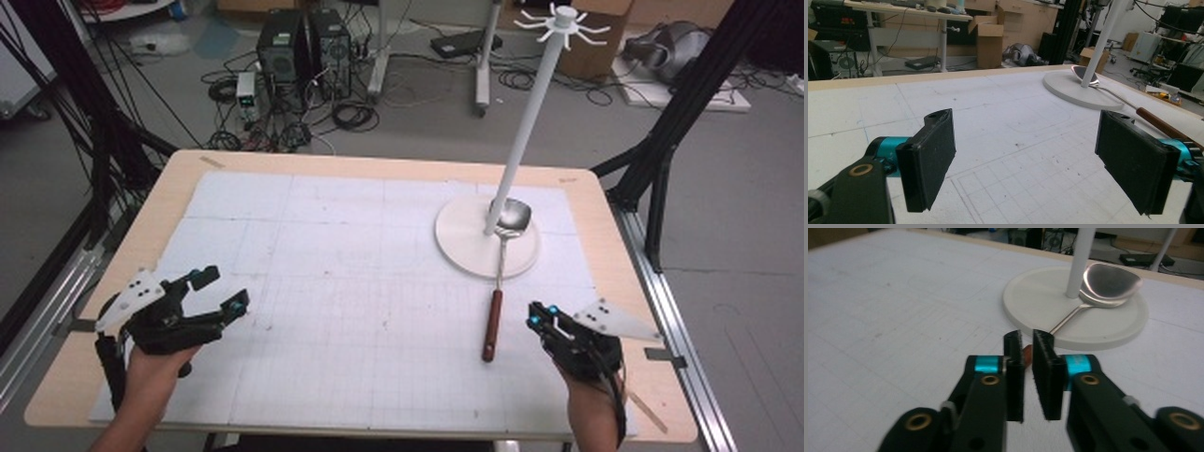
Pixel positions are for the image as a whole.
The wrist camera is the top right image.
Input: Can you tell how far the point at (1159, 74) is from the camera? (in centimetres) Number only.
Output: 324
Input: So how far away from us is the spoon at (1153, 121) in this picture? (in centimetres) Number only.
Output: 40
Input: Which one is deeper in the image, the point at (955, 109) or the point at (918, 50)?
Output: point at (918, 50)
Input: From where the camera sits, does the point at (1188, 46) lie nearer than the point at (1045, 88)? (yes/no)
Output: No.
